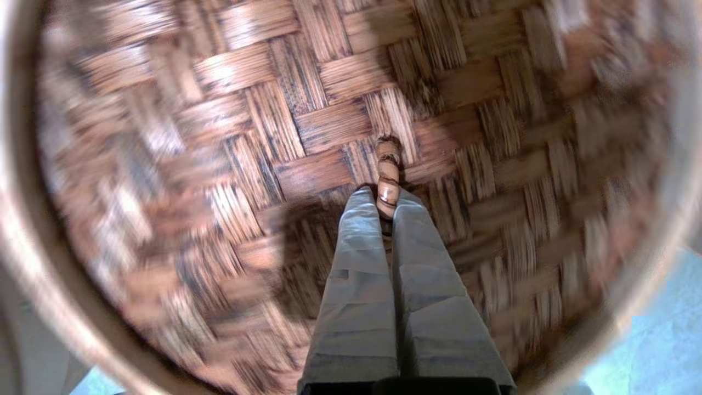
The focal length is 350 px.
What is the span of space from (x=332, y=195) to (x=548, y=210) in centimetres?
9.4

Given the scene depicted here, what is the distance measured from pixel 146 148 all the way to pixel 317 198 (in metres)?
0.071

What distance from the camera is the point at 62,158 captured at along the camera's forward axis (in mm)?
142

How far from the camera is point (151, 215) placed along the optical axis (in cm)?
15.0

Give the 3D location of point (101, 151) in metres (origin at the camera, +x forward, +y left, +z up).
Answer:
(0.142, 0.100, 0.019)

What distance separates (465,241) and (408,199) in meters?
0.041

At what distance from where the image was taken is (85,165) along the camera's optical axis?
14.3 cm

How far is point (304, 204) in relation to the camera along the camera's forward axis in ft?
0.493

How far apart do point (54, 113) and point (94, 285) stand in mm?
71

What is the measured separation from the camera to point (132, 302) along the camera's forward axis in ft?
0.499

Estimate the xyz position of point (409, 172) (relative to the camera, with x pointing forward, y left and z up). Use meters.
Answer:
(0.152, -0.025, 0.011)

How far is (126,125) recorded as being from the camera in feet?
0.459

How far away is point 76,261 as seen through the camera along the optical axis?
0.486 feet

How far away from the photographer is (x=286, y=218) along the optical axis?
0.152m

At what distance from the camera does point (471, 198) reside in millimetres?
154

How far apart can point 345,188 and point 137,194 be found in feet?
0.284

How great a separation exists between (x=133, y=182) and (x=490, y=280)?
0.526ft

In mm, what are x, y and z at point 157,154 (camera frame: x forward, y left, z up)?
(144, 78, 18)
